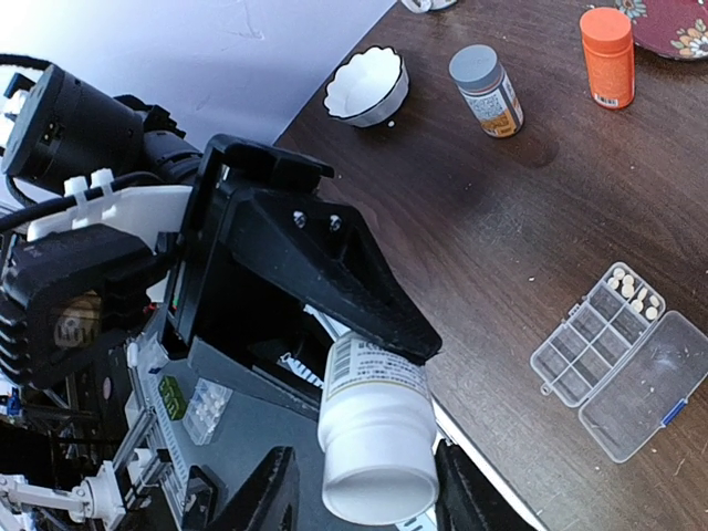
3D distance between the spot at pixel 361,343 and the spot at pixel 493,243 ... 30 cm
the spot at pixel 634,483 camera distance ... 23 cm
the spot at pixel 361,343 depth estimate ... 11 cm
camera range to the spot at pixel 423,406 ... 9 cm
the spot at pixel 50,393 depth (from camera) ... 258 cm
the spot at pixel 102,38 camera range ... 43 cm
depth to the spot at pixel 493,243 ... 38 cm
